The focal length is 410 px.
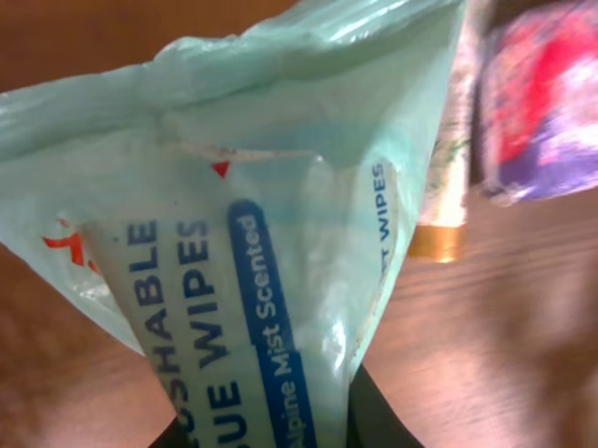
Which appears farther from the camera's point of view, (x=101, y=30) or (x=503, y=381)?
(x=503, y=381)

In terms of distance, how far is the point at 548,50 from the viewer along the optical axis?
0.261m

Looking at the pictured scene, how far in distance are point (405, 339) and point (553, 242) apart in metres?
0.157

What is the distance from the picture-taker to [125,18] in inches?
10.77

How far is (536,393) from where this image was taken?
0.386 m

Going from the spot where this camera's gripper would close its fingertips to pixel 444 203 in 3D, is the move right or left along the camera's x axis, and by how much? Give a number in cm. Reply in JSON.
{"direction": "right", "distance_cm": 10.2}

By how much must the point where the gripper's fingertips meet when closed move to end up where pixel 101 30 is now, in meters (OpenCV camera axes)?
(-0.132, -0.167, 0.177)

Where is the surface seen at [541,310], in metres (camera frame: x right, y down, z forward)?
(0.220, 0.079, 0.369)

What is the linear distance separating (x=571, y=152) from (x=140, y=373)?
1.181ft

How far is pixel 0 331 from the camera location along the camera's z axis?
29.7 cm

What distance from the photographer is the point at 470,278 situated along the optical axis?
0.352m

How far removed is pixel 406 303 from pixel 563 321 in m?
0.158

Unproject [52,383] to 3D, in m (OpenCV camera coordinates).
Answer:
(-0.193, 0.126, 0.310)

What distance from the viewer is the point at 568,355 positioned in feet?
1.258

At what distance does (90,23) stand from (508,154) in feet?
0.994

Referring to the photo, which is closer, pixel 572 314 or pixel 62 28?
pixel 62 28

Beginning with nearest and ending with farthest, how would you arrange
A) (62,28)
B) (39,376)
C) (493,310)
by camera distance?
(62,28) → (39,376) → (493,310)

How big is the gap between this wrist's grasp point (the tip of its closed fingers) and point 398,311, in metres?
0.269

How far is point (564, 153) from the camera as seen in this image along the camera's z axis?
28.0 centimetres

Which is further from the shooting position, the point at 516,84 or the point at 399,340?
the point at 399,340

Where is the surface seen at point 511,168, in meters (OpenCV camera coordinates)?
(0.150, -0.039, 0.288)

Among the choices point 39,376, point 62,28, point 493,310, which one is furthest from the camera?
point 493,310

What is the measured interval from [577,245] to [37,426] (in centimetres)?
48.1

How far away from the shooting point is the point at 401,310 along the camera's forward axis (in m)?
0.347

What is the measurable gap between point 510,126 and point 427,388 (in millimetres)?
235

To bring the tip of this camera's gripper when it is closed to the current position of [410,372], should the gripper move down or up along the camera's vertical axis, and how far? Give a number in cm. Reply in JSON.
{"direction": "down", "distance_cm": 9.8}

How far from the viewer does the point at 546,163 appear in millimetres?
282
